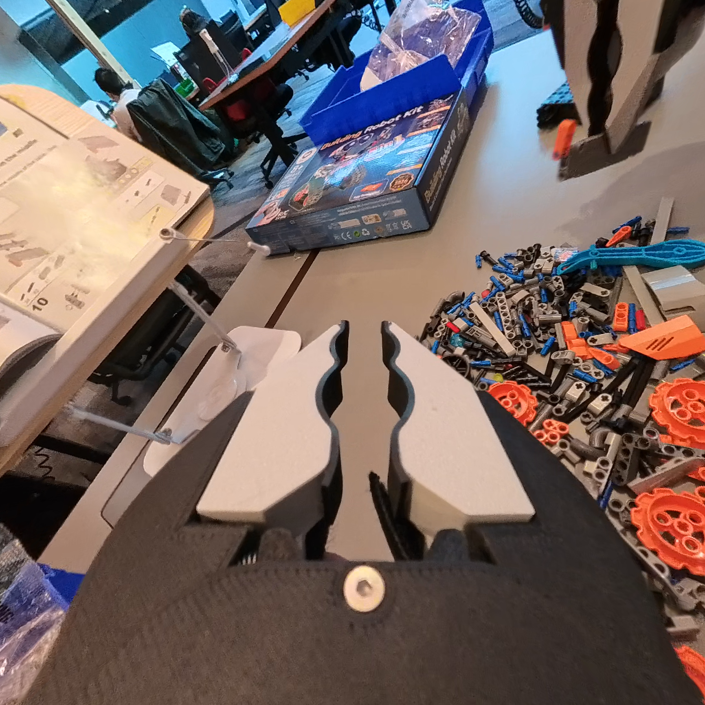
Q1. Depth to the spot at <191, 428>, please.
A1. 41.6 centimeters.

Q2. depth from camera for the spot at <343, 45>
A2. 274.2 centimeters.

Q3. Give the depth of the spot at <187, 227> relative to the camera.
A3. 32.9 centimeters.

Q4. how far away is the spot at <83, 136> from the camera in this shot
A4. 33.0 centimeters.

